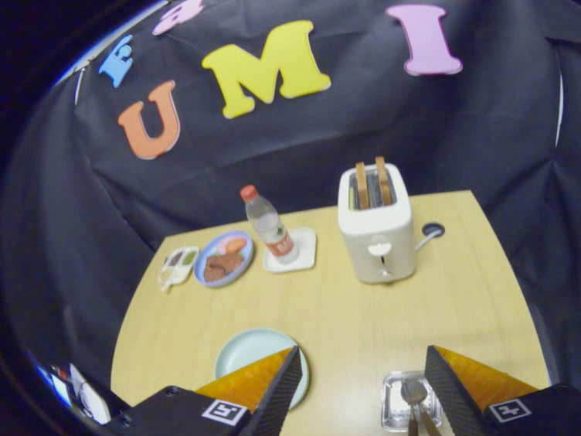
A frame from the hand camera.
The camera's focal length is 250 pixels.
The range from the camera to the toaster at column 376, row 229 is 0.359m.
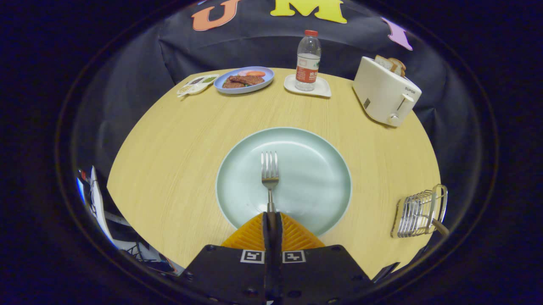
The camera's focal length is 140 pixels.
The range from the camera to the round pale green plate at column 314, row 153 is 0.231m.
